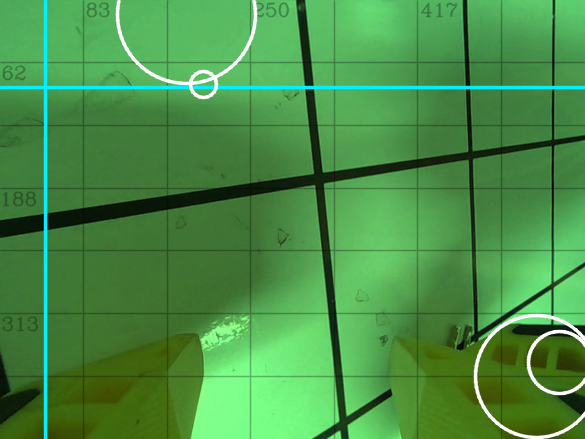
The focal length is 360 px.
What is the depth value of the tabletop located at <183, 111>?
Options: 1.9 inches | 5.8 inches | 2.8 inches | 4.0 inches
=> 4.0 inches
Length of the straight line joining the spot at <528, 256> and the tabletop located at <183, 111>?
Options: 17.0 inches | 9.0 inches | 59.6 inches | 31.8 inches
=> 9.0 inches
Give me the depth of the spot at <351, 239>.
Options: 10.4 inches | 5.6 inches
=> 5.6 inches
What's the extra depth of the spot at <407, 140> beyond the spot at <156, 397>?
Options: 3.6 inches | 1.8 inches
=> 3.6 inches
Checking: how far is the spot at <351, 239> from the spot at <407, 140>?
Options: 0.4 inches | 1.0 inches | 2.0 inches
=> 2.0 inches
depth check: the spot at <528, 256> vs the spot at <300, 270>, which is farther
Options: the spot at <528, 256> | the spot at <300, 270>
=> the spot at <528, 256>
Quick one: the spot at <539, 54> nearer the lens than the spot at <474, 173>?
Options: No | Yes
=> No
